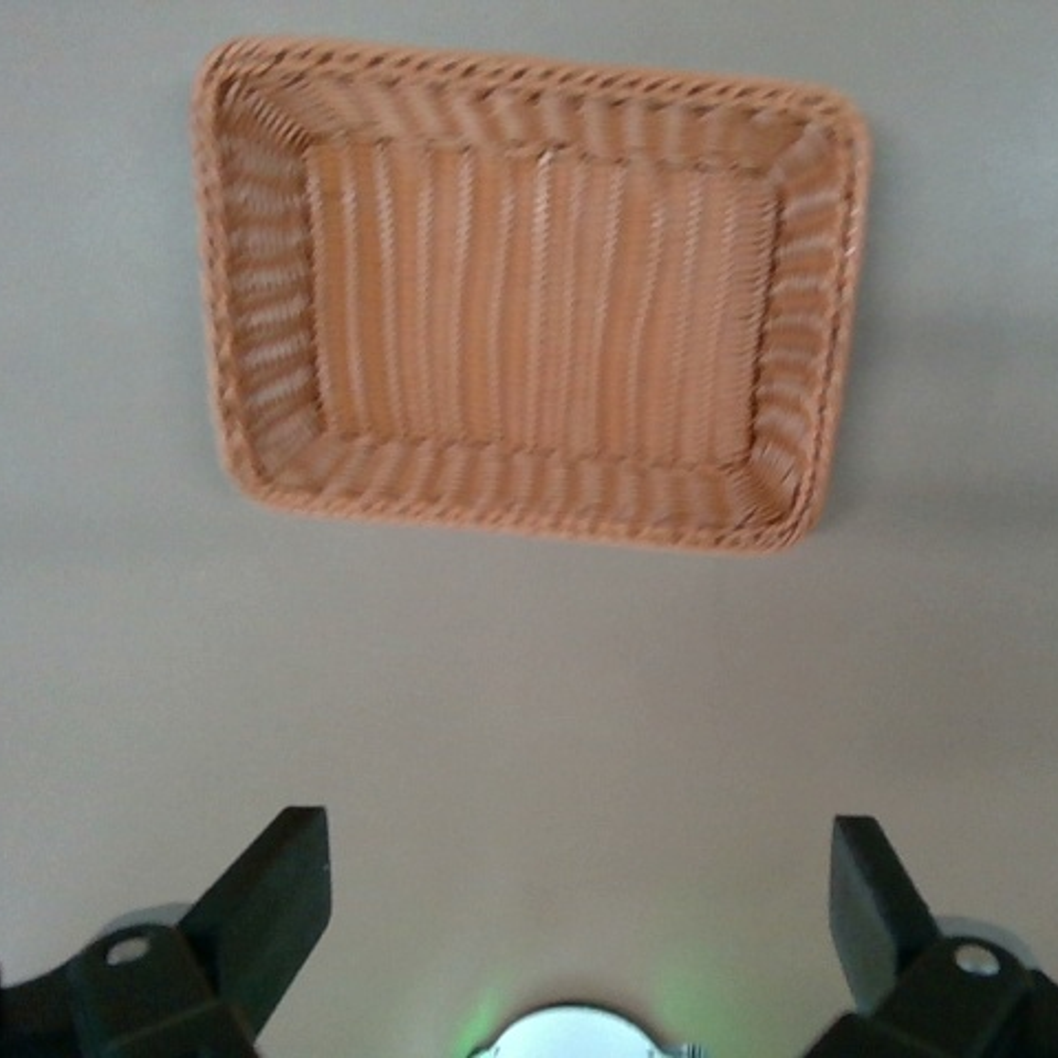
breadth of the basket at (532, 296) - 24.2 centimeters
